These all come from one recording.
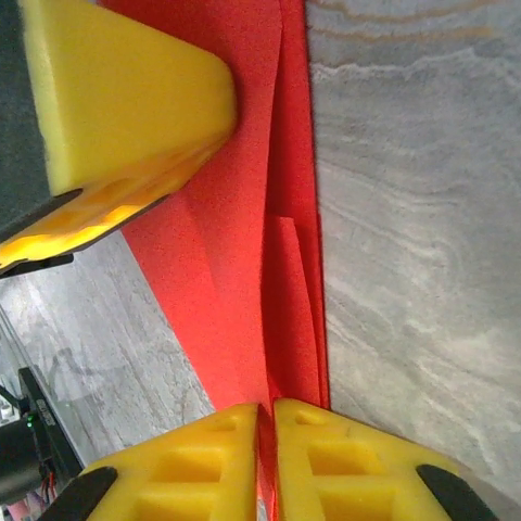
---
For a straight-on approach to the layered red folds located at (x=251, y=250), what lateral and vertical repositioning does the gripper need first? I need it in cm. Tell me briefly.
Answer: Shift 0.4 centimeters left and 3.5 centimeters up.
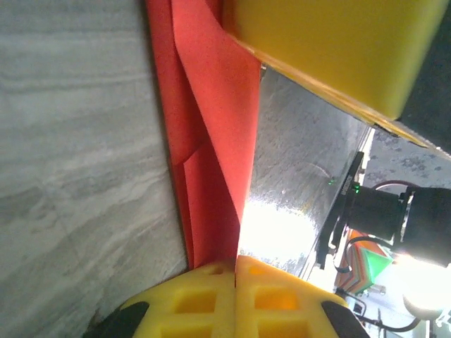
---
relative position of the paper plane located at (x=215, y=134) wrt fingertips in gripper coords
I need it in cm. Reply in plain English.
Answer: 0.5 centimeters left, 5.0 centimeters up and 0.3 centimeters back in the gripper frame.
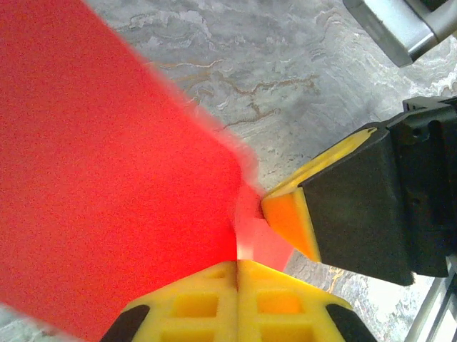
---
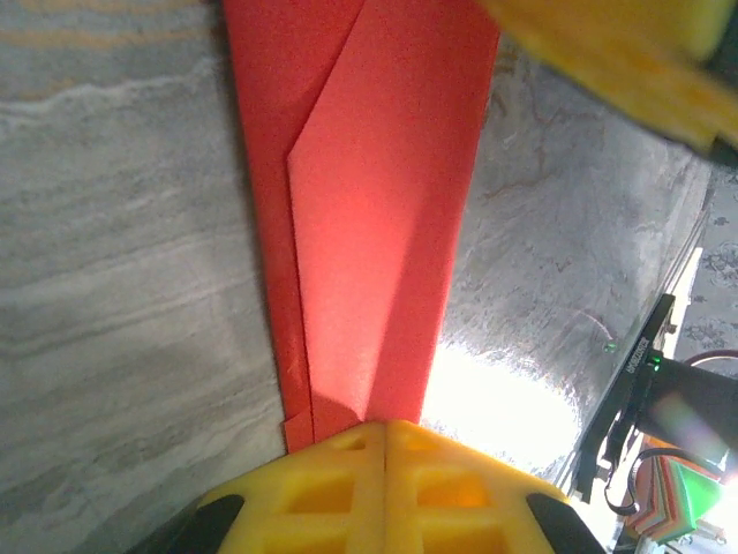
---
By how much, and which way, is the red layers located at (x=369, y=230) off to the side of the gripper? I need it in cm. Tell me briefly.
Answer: Maybe 0.2 centimeters left.
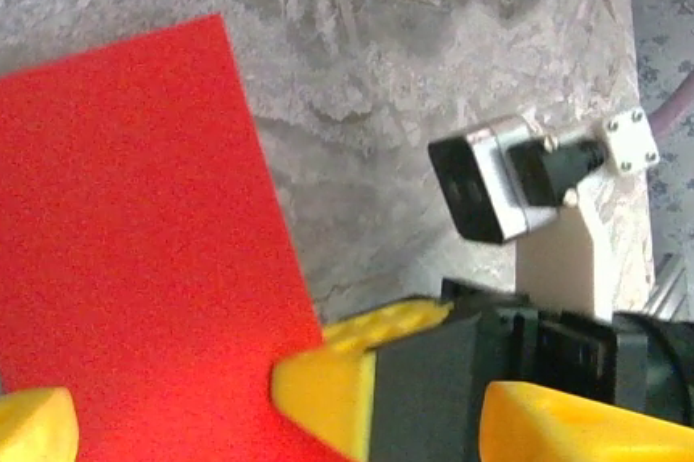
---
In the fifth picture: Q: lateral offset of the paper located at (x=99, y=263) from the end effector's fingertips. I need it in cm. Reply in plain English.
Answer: 5.1 centimeters left to line up with the paper located at (x=99, y=263).
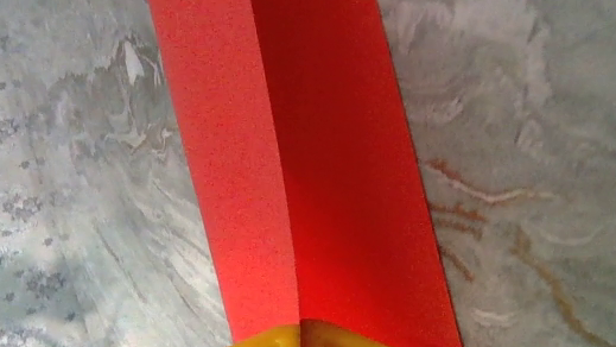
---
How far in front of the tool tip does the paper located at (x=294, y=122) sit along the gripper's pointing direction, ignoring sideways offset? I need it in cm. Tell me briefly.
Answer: About 1.3 centimeters.
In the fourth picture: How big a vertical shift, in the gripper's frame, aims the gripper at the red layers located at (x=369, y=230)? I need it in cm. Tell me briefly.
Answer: The red layers located at (x=369, y=230) are 4.6 centimeters up.
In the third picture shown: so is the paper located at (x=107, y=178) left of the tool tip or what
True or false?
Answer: True
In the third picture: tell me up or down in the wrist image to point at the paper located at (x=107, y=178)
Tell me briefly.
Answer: In the picture, up.
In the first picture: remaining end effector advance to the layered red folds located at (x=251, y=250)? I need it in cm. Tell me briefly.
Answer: Approx. 1.5 centimeters.
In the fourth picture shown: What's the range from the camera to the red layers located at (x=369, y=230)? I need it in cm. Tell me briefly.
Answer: Roughly 7.5 centimeters.
